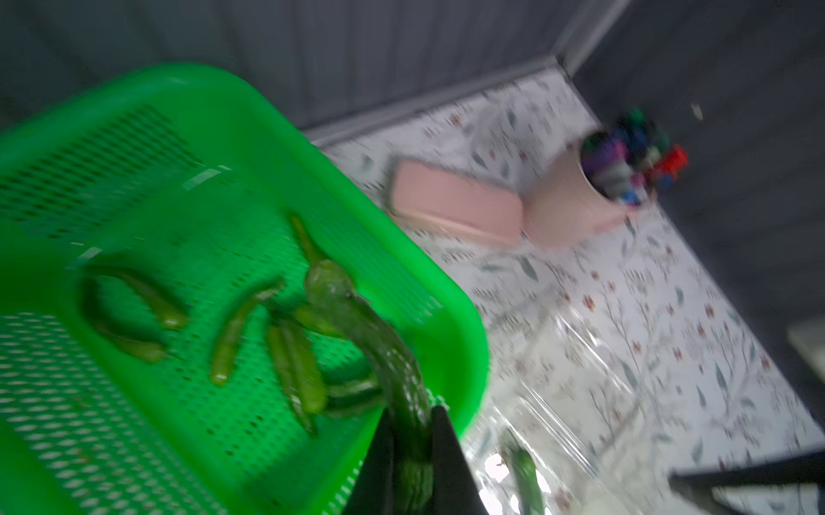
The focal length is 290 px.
Tell me if the green basket at (159,176) is on the right or left side of the gripper as shown in the photo. Format: JSON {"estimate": "left"}
For the gripper to line itself up with the pink pencil case at (442,202), does it need to move left or right? Format: JSON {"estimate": "right"}
Which way, left or right, should the pink pencil case at (442,202) be dragged across the image to reach the small green pepper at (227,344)? Format: JSON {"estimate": "left"}
Where is the small green pepper vertically in the frame compared to the green basket at (159,176), up or down? Format: JSON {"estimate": "down"}
vertically in the picture, does the small green pepper go down or up to reach the pink pencil case at (442,202)? Format: JSON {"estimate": "up"}
